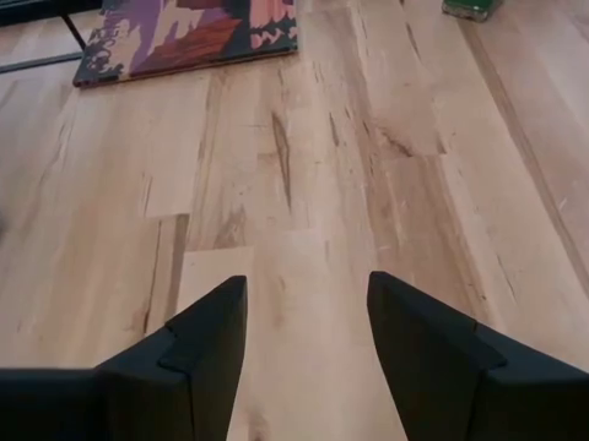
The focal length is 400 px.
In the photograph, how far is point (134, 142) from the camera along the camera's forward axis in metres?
0.319

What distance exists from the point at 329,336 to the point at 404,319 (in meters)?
0.134

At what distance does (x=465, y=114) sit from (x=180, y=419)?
292 mm

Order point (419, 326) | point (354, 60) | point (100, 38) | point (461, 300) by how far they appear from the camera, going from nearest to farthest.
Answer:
1. point (419, 326)
2. point (461, 300)
3. point (354, 60)
4. point (100, 38)

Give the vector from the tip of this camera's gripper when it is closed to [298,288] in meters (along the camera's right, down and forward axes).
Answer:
(-0.003, 0.019, 0.120)

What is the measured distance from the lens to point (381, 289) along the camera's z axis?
0.328 ft

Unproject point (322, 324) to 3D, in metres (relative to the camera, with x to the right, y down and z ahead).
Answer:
(0.015, 0.056, 0.217)

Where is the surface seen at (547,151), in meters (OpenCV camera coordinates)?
(0.164, -0.045, 0.264)

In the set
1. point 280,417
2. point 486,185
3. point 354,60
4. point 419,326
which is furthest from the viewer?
point 354,60

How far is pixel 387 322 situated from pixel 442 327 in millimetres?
22

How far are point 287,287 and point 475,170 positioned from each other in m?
0.143

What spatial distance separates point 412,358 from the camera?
82mm

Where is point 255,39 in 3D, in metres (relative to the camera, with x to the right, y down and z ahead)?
(-0.036, -0.165, 0.362)

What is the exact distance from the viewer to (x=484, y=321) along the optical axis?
8.17 inches

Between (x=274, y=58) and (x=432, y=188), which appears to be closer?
(x=432, y=188)

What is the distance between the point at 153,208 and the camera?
27.7 centimetres

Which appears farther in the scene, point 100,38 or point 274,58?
point 100,38

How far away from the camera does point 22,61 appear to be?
41.8 centimetres

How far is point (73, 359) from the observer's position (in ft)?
0.725

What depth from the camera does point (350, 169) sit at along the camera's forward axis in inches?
10.83

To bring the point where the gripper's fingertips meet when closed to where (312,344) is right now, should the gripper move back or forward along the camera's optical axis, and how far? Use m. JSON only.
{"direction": "forward", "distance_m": 0.101}

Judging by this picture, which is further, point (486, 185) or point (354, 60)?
point (354, 60)

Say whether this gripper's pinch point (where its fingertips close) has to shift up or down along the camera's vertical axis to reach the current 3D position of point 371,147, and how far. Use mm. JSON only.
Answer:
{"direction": "up", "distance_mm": 72}

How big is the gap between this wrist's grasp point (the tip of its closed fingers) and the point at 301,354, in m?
0.111

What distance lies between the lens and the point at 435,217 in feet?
0.808

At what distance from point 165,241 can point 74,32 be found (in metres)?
0.276

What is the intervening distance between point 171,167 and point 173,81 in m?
0.107
